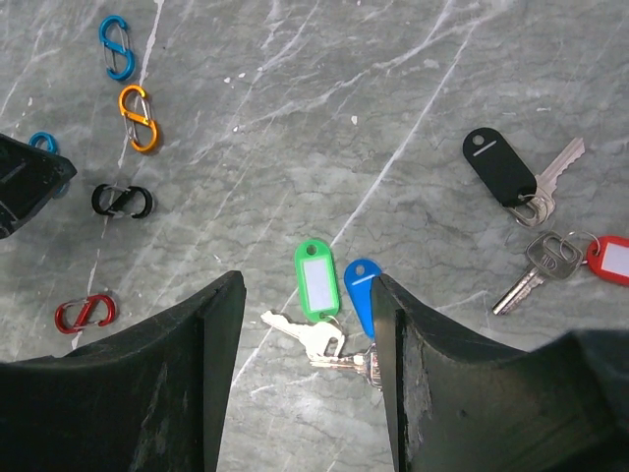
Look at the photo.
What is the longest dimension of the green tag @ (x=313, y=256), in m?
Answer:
0.048 metres
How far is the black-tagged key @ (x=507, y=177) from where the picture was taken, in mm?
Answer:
206 millimetres
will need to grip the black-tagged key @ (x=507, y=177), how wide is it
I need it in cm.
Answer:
2.2 centimetres
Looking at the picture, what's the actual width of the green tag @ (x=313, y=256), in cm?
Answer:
2.2 centimetres
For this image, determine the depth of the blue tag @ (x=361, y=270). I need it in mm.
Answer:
224 millimetres
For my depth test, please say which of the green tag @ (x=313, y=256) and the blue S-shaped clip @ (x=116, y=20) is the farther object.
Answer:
The blue S-shaped clip
